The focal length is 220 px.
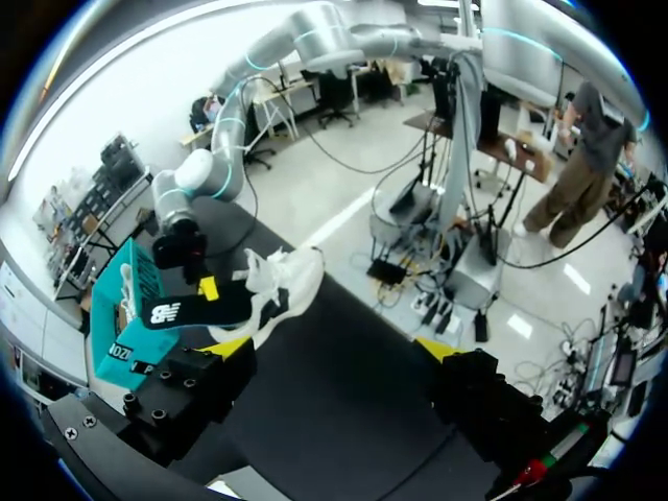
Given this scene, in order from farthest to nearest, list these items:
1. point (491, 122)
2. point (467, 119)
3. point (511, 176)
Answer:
point (511, 176), point (491, 122), point (467, 119)

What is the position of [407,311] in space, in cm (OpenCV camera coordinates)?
(36.7, 27.8, 104.3)

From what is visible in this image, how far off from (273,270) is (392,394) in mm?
318

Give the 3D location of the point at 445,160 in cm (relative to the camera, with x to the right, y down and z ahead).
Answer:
(119.1, -103.5, 200.3)

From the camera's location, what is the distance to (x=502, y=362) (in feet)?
2.81

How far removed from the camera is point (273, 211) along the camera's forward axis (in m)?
1.90

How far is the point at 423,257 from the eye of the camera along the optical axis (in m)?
1.18

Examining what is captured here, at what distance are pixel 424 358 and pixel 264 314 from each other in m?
0.36

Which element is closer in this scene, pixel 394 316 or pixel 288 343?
pixel 288 343

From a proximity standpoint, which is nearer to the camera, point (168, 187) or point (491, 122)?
point (168, 187)

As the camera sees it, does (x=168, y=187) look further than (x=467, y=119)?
No

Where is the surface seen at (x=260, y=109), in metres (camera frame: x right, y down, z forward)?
(-1.130, -2.244, 2.681)

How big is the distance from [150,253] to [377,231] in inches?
45.24

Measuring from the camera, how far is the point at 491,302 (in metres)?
0.98

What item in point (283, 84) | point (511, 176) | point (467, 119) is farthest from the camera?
point (283, 84)

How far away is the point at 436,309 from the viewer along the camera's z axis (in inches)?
38.93

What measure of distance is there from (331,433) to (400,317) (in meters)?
0.81

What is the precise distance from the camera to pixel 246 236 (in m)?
0.63

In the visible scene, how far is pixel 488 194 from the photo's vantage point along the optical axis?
5.280 feet

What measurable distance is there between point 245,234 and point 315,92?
3100 millimetres

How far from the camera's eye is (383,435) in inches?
11.09

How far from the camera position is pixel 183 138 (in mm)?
2060

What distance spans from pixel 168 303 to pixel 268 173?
2340mm
